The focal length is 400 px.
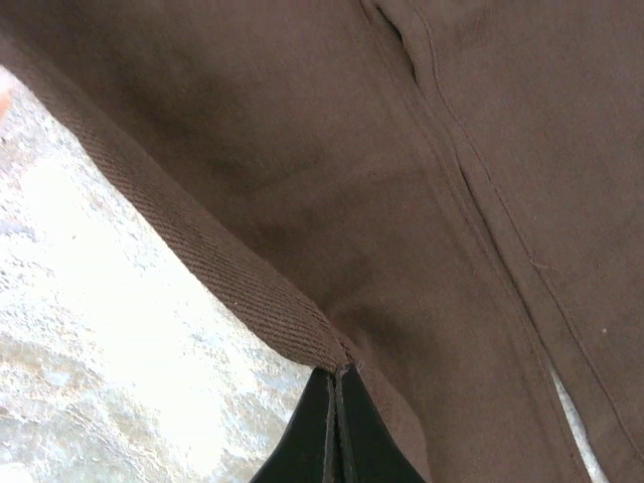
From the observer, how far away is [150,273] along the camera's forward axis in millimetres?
199

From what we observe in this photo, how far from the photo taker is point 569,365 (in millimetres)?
228

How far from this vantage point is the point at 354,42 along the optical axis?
0.211 metres

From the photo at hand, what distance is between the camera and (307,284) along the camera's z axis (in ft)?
0.709

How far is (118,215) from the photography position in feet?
0.648

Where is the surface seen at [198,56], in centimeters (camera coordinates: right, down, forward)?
(-6.5, -9.5, 20.0)

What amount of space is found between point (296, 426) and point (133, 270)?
6.43 inches

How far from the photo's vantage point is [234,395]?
204 mm

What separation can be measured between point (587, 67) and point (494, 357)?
0.174m

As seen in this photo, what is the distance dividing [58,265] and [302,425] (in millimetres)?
185

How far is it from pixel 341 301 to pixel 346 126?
95 millimetres

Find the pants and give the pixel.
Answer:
(252, 292)

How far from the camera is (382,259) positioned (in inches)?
8.69

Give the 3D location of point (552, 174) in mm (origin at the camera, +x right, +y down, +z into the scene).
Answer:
(129, -39, 224)

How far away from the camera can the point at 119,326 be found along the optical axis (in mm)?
199
